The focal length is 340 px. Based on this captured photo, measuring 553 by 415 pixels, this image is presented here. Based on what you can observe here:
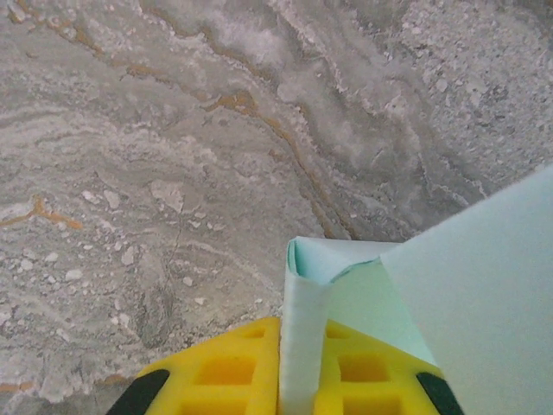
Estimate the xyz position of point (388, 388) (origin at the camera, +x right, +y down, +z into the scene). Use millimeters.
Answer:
(18, 30, 57)

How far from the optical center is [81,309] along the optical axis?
0.316ft

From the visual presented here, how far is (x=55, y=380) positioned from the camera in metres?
0.096

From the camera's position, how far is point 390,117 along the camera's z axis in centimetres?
10.7

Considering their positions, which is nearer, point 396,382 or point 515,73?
point 396,382

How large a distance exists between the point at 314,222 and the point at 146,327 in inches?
2.31

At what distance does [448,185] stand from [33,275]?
129 mm

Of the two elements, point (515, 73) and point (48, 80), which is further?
point (515, 73)

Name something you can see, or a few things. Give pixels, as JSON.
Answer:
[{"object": "paper box", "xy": [302, 320]}, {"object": "larger panel", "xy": [492, 295]}]

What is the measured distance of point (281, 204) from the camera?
103mm

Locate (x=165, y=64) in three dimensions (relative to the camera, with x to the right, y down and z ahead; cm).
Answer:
(-3.3, -4.1, 9.7)

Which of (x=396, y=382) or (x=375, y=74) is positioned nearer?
(x=396, y=382)

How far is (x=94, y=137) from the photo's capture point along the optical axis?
9.5cm

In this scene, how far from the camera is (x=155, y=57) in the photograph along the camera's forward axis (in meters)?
0.096

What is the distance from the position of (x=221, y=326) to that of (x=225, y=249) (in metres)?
0.023

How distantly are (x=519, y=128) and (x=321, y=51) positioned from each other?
7.3 centimetres

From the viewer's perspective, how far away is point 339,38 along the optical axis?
0.104 metres

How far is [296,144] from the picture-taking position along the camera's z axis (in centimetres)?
10.3
